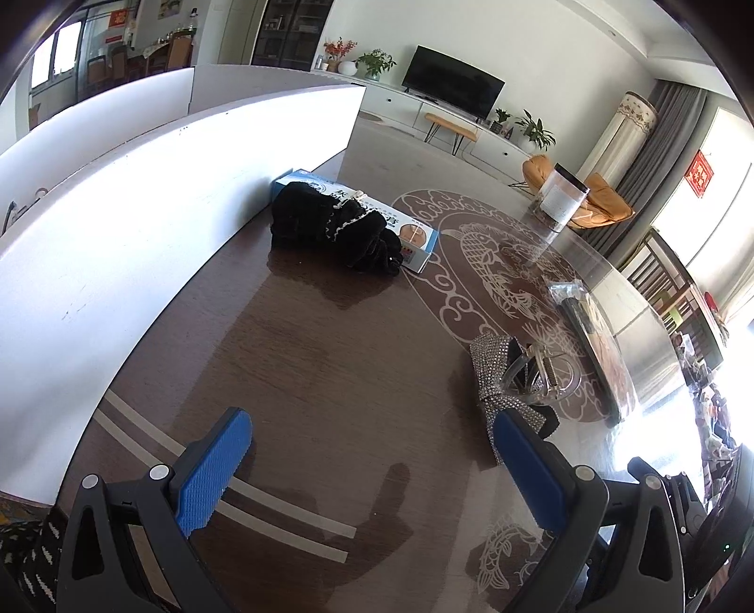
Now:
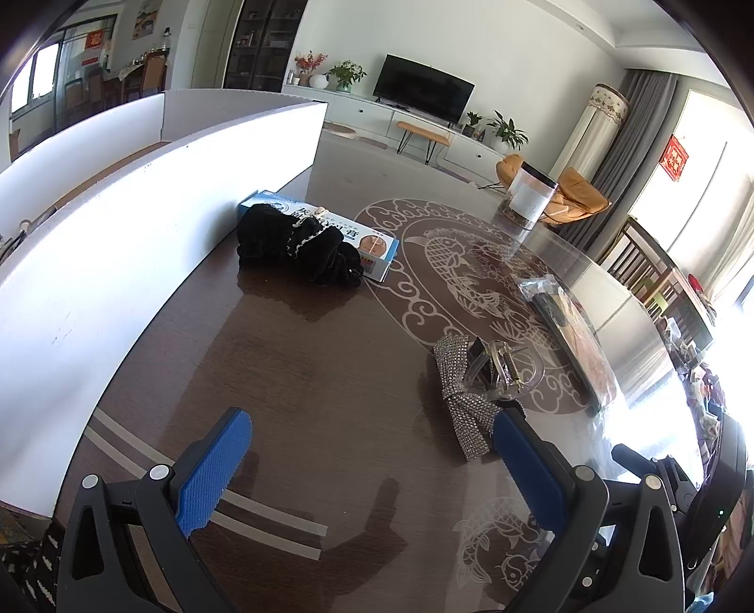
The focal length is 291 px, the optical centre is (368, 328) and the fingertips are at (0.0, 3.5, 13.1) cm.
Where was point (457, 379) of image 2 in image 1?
[495, 380]
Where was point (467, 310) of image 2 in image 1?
[502, 309]
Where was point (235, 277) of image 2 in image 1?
[266, 258]
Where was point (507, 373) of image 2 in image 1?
[547, 379]
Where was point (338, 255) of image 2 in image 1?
[380, 242]
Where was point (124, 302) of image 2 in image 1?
[150, 276]
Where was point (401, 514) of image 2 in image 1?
[431, 518]
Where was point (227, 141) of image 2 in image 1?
[260, 115]
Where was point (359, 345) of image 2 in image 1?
[396, 338]
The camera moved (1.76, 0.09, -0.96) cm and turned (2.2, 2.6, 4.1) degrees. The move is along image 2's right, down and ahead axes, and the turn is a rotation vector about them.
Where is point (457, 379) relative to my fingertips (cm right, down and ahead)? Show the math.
In image 1: (495, 380)
Lens distortion: too large to triangulate
Depth ~ 18.9 cm
Right of the camera ~ 6.0 cm
Down from the camera ~ 3.5 cm
From the fingertips = (right, down, depth) - fingertips = (6.0, 3.5, 18.9) - (0.0, 3.5, 13.1) = (6.0, 0.0, 5.8) cm
If I closed now, would that point be between the fingertips? no
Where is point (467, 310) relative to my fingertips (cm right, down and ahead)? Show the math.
In image 1: (502, 309)
Lens distortion: too large to triangulate
Depth ~ 27.9 cm
Right of the camera ~ 9.9 cm
Down from the camera ~ -1.8 cm
From the fingertips = (right, down, depth) - fingertips = (9.9, -1.8, 27.9) - (0.0, 3.5, 13.1) = (9.9, -5.3, 14.8) cm
If I closed now, would that point be between the fingertips? no
